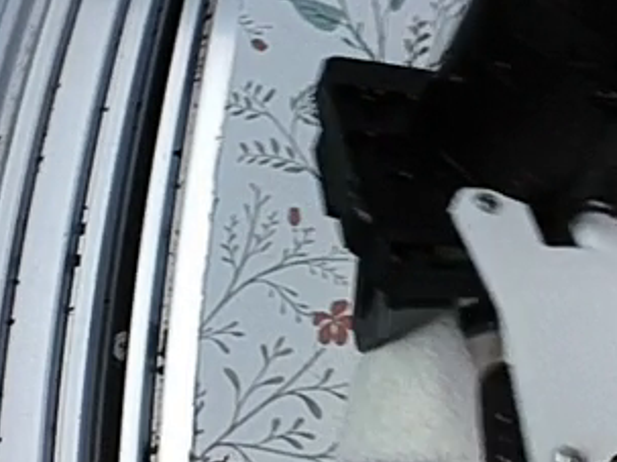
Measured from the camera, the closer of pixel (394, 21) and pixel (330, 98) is pixel (330, 98).
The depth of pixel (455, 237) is 16.4 centimetres.
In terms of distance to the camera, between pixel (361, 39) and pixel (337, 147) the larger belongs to pixel (361, 39).
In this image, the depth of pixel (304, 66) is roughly 31.9 centimetres.
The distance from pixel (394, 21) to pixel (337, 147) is 16.8 centimetres.
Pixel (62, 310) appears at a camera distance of 29.9 centimetres.
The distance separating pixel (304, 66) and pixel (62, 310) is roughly 15.8 centimetres.
